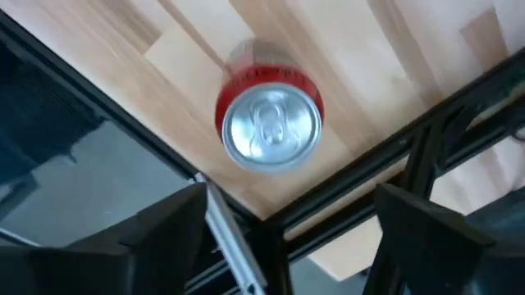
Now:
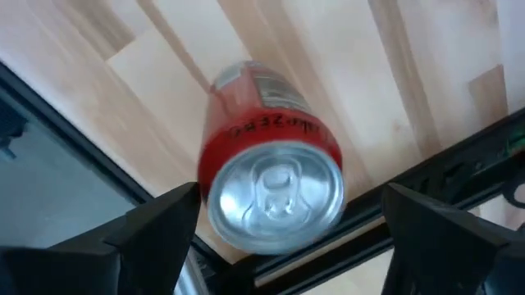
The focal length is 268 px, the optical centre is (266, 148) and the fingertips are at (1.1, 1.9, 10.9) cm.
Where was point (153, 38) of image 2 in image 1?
[177, 33]
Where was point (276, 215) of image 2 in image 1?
[272, 142]
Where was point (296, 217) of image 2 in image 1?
[289, 143]
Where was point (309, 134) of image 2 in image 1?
[288, 78]
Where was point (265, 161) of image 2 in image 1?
[258, 101]
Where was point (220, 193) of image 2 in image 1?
[230, 128]
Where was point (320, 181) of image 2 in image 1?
[301, 113]
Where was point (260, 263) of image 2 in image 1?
[288, 215]
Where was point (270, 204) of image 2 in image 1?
[267, 134]
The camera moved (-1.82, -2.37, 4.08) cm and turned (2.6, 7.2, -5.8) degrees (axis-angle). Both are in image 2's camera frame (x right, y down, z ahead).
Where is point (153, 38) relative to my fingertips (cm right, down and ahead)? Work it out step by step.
Match in image 1: (177, 33)
Lens distortion: small
Without the rotation = (177, 33) rotated by (-2.6, -7.2, 5.8) degrees = (152, 32)
Shift in y = 32 - 38 = -6 px, too small to triangulate
Depth by eye ≈ 18.3 cm
Right of the camera = (x - centre x) × depth / focal length = (153 - 266) × 18.3 / 268 = -7.7 cm
Down from the camera = (y - centre y) × depth / focal length = (38 - 148) × 18.3 / 268 = -7.5 cm
Offset = (right, down, depth) - fingertips = (-7.7, -7.5, 18.3) - (1.1, 1.9, 10.9) = (-8.8, -9.4, 7.4) cm
Between the fingers? no
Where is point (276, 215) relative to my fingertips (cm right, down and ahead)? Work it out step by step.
Match in image 1: (272, 142)
Lens distortion: small
Without the rotation = (272, 142) rotated by (-2.6, -7.2, 5.8) degrees = (238, 153)
Shift in y = 153 - 215 = -62 px
Pixels from centre = 153 - 148 = 5 px
Depth = (focal length × move down - pixels from centre × move ahead) / shift = (268 × (-2.37) - 5 × 4.08) / (-62) = (-635.16 - 20.4) / (-62) = -655.56 / (-62) = 10.6 cm
Right of the camera = (x - centre x) × depth / focal length = (276 - 266) × 10.6 / 268 = 0.4 cm
Down from the camera = (y - centre y) × depth / focal length = (215 - 148) × 10.6 / 268 = 2.6 cm
Offset = (right, down, depth) - fingertips = (0.4, 2.6, 10.6) - (1.1, 1.9, 10.9) = (-0.7, 0.7, -0.3) cm
Between the fingers? yes
